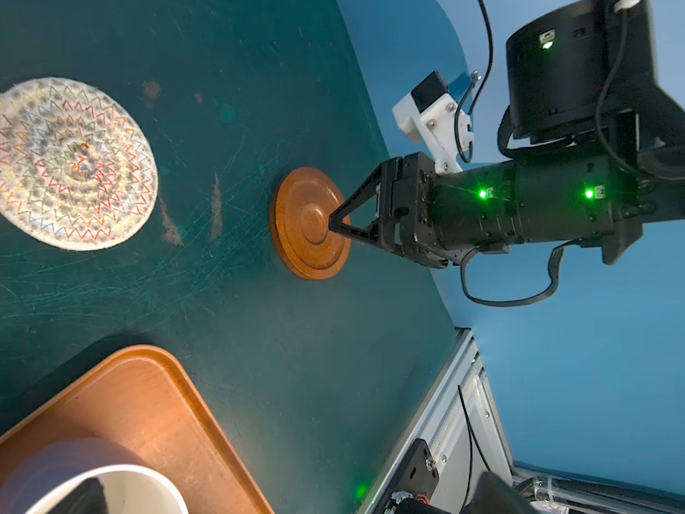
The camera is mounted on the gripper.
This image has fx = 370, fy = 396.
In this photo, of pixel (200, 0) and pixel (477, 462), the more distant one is pixel (477, 462).
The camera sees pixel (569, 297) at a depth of 53cm.
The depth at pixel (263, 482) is 30cm.
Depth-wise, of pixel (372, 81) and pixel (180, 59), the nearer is pixel (180, 59).
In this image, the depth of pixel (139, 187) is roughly 25cm.
